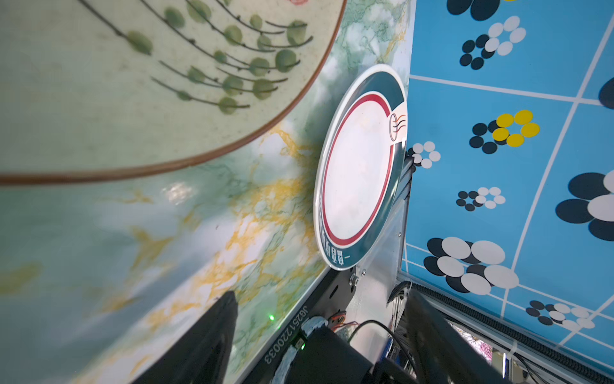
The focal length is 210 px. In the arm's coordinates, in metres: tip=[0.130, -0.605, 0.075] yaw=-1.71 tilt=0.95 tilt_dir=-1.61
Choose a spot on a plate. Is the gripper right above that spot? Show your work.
Plate: at (363, 151)
Where the gripper would land: (240, 251)
Gap right in the image ~ 0.144 m
Gap up in the image ~ 0.024 m
Image right, in the arm's axes = (cos(yaw), sin(yaw)) = (cos(-1.71), sin(-1.71)) = (-0.139, -0.990)
Image up, in the arm's axes = (-sin(yaw), cos(yaw)) = (0.990, -0.139)
Move = gap right * image right + gap up * image up = 0.144 * (-0.139, -0.990) + 0.024 * (0.990, -0.139) = (0.004, -0.146) m
Target = tip + move = (0.130, -0.605) + (0.004, -0.146) = (0.134, -0.751) m
Distance to move = sqrt(0.004**2 + (-0.146)**2) = 0.146 m
Lined up (within 0.02 m)? 0.146 >= 0.02, so no
